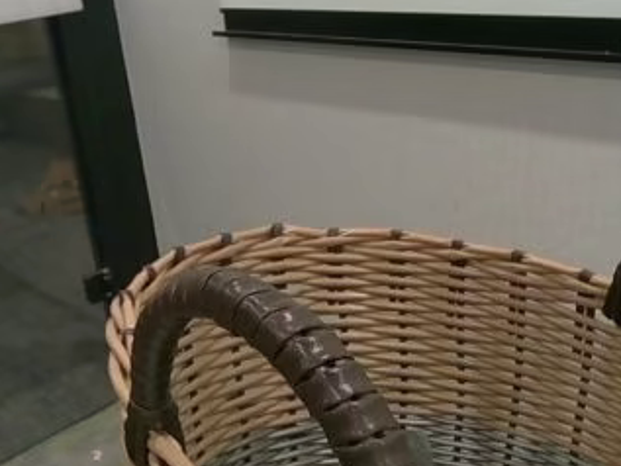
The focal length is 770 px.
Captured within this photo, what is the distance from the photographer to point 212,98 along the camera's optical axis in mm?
1329

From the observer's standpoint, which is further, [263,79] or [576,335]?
[263,79]

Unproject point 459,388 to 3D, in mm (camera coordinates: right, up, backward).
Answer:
(90, -94, -463)

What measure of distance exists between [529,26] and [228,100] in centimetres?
60.1

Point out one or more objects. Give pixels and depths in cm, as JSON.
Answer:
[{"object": "dark loop handle", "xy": [314, 367], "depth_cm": 13.1}]

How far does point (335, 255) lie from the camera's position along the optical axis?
459 millimetres

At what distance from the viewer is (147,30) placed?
1384mm

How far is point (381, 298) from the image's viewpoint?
0.463 meters

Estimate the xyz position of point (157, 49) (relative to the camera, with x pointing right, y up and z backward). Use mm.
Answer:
(-273, 329, -1386)

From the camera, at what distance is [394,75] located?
40.01 inches

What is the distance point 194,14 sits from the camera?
1.272m

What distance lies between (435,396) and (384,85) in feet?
2.095

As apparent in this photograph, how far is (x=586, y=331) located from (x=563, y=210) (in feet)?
1.668

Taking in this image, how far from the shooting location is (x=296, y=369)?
0.133m

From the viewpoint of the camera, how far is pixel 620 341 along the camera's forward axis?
407mm

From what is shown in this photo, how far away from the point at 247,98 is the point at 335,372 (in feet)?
3.808
